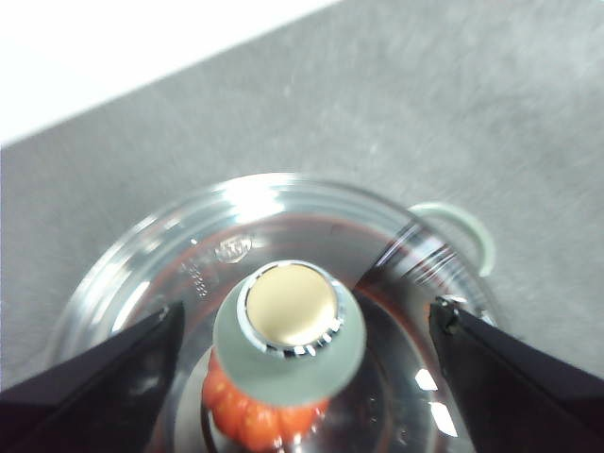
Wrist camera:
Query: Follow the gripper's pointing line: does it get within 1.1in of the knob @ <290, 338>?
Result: no
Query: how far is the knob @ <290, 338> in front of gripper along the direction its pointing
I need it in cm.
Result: 4cm forward.
